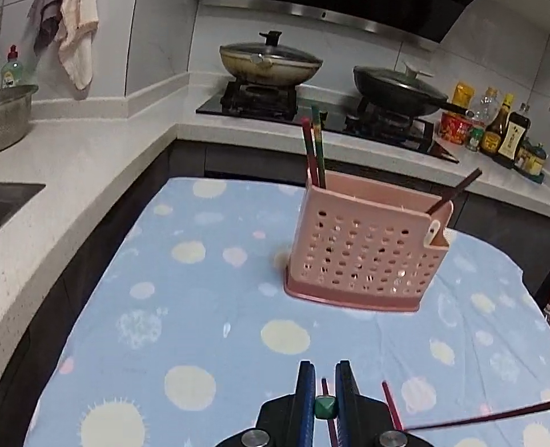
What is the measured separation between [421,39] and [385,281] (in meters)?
1.13

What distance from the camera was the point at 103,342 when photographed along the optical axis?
31.5 cm

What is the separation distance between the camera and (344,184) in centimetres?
40.7

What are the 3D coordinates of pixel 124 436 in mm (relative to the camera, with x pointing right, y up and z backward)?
(-134, -170, -236)

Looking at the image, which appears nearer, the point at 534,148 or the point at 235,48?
the point at 235,48

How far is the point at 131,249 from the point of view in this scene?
1.479ft

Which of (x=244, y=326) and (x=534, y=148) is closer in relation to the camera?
(x=244, y=326)

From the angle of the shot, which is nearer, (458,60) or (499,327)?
(499,327)

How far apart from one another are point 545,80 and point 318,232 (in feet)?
4.84

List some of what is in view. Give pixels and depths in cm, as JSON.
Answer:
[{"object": "pink basket", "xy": [370, 257], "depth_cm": 38.4}, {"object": "dark red chopstick", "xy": [491, 417], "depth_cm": 27.3}]

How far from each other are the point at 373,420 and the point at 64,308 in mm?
436

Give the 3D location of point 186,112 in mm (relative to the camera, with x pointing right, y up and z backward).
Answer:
(-237, 295, -881)

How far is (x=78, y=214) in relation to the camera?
0.41m

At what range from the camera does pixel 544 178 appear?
43.04 inches

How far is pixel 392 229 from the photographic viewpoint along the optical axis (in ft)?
1.20

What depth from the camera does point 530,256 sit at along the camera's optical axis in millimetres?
971

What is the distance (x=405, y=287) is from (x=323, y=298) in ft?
0.34

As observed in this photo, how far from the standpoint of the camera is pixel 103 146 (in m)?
0.62
